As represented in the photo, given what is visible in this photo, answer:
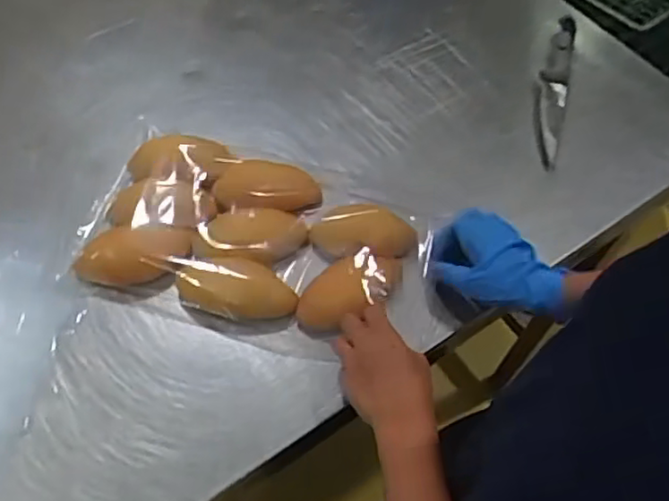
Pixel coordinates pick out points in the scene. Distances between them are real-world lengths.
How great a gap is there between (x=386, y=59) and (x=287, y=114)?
163 millimetres

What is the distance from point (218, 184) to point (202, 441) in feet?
0.880

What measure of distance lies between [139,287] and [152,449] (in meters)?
0.164

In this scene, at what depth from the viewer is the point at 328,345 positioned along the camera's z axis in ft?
2.036

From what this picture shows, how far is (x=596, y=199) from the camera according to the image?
732mm

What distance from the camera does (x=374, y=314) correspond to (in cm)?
59.3

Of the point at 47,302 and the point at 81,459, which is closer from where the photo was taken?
the point at 81,459

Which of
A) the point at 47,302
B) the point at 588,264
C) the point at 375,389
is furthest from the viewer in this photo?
the point at 588,264

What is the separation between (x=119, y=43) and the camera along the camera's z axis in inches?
32.51

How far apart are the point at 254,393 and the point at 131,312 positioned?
0.149 metres

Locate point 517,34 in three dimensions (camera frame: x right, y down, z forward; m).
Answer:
(0.248, -0.293, 0.867)

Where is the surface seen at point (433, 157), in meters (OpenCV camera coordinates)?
(0.117, -0.111, 0.757)

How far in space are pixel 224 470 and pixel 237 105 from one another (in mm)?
439

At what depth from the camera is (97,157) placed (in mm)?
799

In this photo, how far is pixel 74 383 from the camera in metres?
0.604

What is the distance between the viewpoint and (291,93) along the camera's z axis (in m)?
0.815

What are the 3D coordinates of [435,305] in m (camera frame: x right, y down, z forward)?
(0.100, 0.055, 0.634)

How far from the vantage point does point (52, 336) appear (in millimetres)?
621

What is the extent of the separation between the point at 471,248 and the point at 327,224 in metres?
0.147

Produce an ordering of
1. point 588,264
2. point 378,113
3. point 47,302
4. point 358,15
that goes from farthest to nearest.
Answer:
point 358,15 → point 378,113 → point 588,264 → point 47,302

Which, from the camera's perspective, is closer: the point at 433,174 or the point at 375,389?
the point at 375,389

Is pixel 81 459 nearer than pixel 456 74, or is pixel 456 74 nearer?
pixel 81 459

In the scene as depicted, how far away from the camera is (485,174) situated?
745 millimetres
